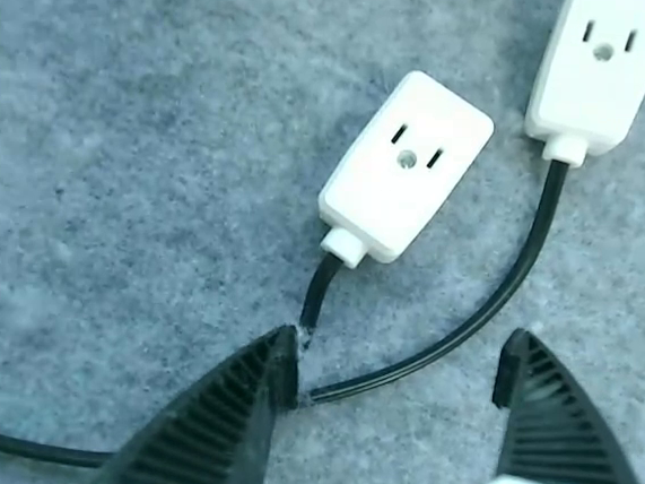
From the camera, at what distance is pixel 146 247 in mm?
152

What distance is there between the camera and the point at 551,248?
15.8 centimetres

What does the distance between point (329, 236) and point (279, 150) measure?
0.035m

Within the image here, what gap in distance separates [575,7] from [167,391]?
16.3 cm

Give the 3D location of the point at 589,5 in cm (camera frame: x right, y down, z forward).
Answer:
(8.0, -7.1, 15.0)

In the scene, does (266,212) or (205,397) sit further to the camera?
(266,212)

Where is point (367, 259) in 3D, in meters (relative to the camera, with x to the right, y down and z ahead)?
(0.014, 0.005, 0.154)

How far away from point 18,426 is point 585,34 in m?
0.196

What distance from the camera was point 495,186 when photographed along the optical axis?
0.162m

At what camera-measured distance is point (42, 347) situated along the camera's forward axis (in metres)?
0.144

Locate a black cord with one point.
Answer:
(442, 345)

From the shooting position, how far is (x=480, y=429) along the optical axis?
0.483 feet

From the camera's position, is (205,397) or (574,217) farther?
(574,217)

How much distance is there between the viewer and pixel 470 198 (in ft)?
0.527

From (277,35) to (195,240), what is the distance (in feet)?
0.236

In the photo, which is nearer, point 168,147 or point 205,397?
point 205,397

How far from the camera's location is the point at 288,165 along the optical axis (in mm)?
159

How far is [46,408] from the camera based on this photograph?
0.464ft
